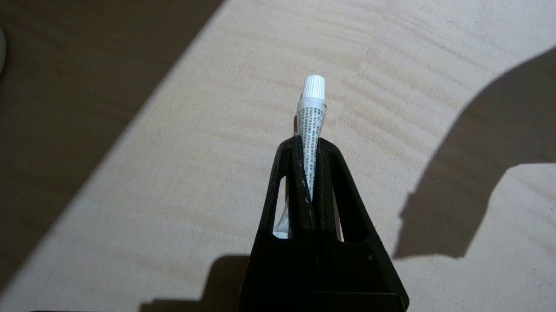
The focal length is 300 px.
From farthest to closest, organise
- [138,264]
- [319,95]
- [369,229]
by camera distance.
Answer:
[319,95]
[138,264]
[369,229]

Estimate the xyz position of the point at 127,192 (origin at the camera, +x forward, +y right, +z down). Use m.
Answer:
(0.118, -0.058, 0.014)

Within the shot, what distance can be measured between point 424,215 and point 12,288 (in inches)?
5.92

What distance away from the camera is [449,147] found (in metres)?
0.14

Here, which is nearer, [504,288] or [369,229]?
[369,229]

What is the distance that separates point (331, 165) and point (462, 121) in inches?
3.03

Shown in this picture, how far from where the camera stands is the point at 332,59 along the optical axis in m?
0.15

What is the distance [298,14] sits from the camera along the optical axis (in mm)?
163

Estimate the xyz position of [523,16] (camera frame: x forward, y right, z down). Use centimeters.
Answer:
(17.5, 14.3, -8.1)

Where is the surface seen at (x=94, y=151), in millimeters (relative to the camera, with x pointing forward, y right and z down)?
(124, -74, -2)

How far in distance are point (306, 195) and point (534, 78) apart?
147 mm

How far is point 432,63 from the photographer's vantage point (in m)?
0.15

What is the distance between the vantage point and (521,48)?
0.16 meters

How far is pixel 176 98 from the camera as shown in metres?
0.14

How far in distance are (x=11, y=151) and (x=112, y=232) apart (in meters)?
0.05

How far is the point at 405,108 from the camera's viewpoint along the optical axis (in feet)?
0.47

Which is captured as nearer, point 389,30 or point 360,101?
point 360,101

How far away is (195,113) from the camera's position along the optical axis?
13.5 centimetres

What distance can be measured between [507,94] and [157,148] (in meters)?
0.17

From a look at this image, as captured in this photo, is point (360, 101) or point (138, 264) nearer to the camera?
point (138, 264)

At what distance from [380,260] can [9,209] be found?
0.425 feet

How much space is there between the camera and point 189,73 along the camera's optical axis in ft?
0.47

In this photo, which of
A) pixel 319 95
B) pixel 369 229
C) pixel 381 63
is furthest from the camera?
pixel 381 63
